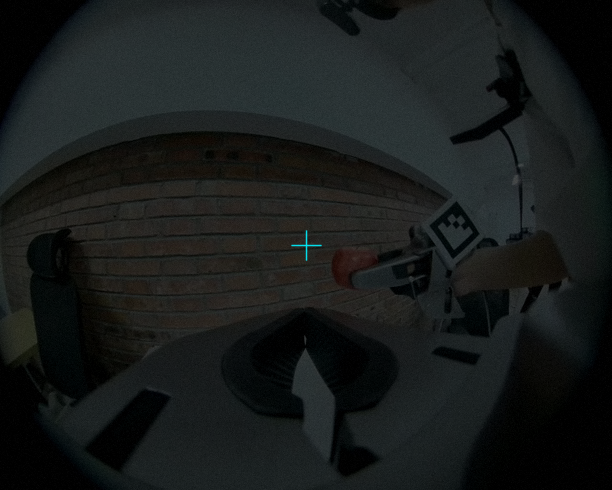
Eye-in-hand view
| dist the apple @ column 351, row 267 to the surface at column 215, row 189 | 42.8 centimeters |
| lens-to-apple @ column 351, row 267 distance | 20.6 centimeters |
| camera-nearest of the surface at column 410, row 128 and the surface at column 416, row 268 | the surface at column 416, row 268 |
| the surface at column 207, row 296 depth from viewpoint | 37.8 centimeters |
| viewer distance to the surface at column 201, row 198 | 36.8 centimeters |
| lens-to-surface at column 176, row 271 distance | 34.2 centimeters |
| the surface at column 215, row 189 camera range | 38.3 centimeters |
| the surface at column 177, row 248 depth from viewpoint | 34.3 centimeters |
